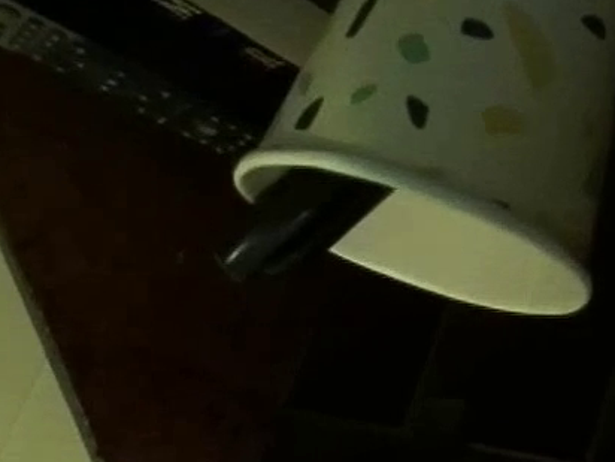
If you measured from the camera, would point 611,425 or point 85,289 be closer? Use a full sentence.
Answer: Of point 611,425 and point 85,289, the lower depth value goes to point 611,425.
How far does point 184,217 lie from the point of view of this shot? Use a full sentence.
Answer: The z-distance from the camera to point 184,217 is 55.8 centimetres.
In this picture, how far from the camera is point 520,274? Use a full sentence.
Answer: From the viewpoint of this photo, point 520,274 is 27.9 centimetres away.
